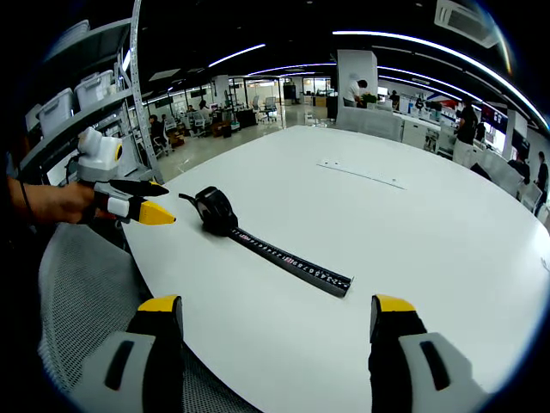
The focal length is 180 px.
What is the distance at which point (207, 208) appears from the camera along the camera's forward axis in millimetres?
327

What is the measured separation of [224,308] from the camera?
22.7 cm

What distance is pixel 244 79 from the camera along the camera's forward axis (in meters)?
4.958

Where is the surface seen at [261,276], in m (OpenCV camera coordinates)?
(-0.026, 0.100, 0.270)

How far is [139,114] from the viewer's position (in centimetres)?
68.1

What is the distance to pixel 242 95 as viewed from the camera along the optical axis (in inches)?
206.53

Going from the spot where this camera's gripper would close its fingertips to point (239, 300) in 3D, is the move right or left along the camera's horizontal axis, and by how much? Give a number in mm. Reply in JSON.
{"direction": "left", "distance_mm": 60}

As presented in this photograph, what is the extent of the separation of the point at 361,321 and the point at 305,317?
0.077 meters

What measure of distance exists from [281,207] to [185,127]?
596.4 cm

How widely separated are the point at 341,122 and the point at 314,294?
1.126 metres

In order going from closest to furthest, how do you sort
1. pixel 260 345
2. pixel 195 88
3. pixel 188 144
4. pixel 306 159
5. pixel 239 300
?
pixel 260 345 < pixel 239 300 < pixel 306 159 < pixel 188 144 < pixel 195 88

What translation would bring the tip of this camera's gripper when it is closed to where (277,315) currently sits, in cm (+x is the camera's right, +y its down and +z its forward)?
(-0.5, 7.7, 9.1)

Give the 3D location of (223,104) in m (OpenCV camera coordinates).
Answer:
(-1.874, -3.651, 5.200)

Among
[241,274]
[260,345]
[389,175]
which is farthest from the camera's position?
[389,175]

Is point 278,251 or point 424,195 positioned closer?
point 278,251

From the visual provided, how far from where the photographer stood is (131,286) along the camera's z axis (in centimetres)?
24.1

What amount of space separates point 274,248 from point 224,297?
0.384 feet

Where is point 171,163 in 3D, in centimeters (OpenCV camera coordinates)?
(-225.8, -103.6, 327.3)

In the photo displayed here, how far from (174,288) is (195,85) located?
273.65 inches

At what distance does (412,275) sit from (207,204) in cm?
38.5

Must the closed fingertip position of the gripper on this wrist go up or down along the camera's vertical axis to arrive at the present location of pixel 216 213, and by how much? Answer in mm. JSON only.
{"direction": "up", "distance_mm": 58}

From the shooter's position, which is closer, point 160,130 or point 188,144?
point 160,130

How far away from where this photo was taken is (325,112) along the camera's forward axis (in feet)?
16.182

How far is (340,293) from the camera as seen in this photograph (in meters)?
0.224

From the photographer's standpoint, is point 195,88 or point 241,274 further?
point 195,88

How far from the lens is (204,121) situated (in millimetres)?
4563

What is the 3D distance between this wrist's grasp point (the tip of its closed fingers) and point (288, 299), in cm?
12.5
